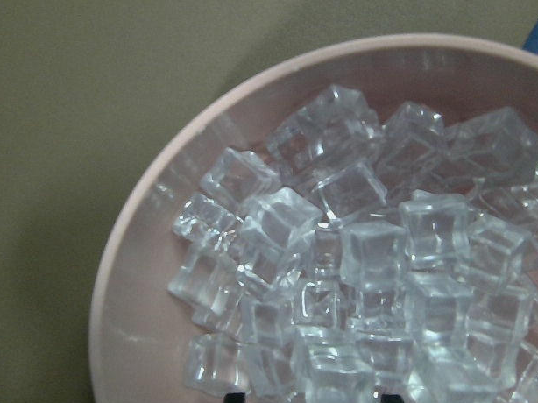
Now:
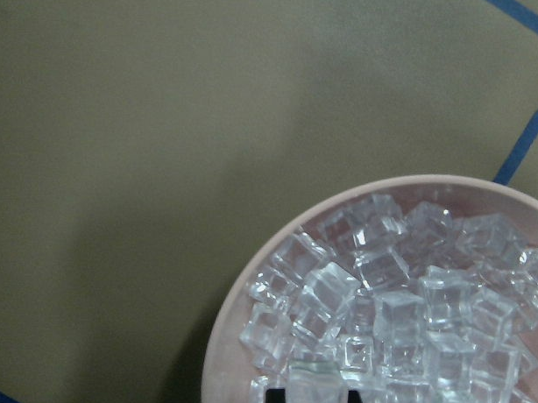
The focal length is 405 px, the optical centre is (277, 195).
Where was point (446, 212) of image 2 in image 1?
[437, 117]
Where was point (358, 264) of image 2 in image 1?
[319, 186]
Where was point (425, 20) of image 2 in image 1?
out of view
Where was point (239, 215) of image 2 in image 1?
hidden
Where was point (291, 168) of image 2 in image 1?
[240, 77]
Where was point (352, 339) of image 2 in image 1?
[312, 285]
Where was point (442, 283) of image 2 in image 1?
[431, 207]
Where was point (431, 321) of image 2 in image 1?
[415, 257]
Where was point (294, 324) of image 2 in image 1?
[241, 269]
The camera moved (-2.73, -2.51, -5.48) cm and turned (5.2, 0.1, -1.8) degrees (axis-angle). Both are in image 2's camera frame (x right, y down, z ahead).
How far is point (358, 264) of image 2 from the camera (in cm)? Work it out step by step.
Same point in image 1: (319, 186)
Lens distortion: small
Without the rotation = (319, 186) rotated by (-5.2, -0.1, 1.8) degrees = (318, 224)
Disparity in x = 318 - 358 = -40 px
Pixels from centre = 318 - 277 = 41 px
Depth = (focal length * move right - pixels from centre * move ahead) / disparity = (405 * (-2.73) - 41 * (-5.48)) / (-40) = (-1105.65 - (-224.68)) / (-40) = -880.97 / (-40) = 22.0 cm
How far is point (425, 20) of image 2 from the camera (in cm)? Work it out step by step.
Same point in image 1: out of view, so can't triangulate
Depth by eye: about 26.4 cm
